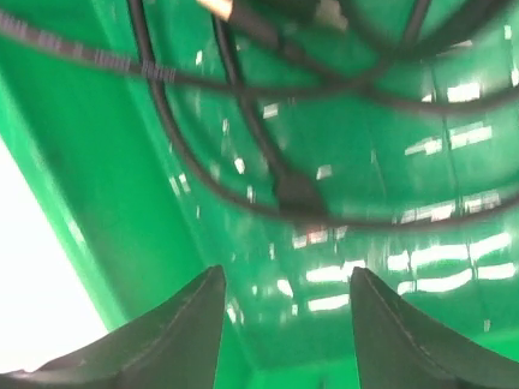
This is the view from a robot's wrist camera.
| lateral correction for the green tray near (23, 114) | left |
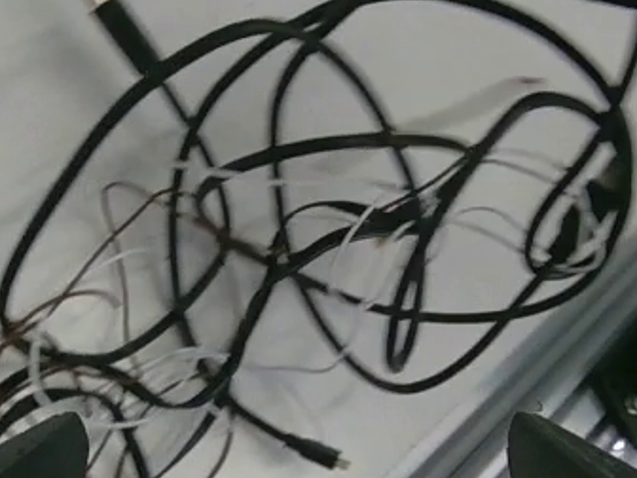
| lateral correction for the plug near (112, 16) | left |
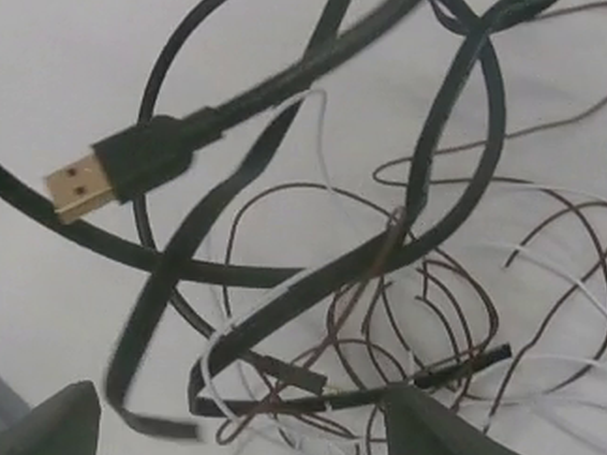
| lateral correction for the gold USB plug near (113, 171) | left |
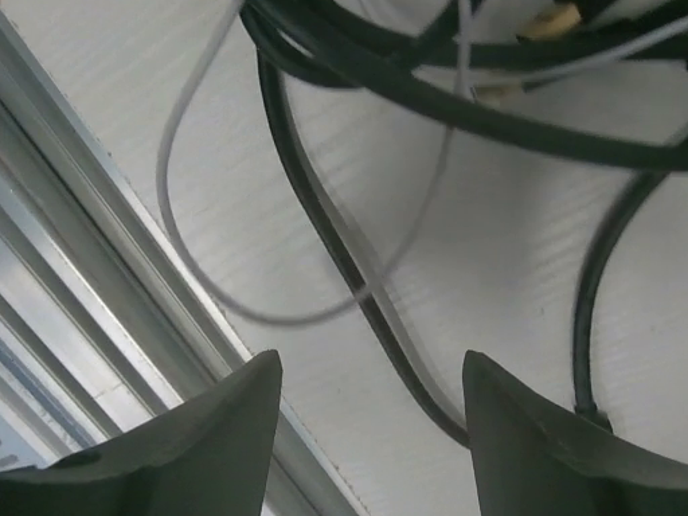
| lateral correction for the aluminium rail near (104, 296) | left |
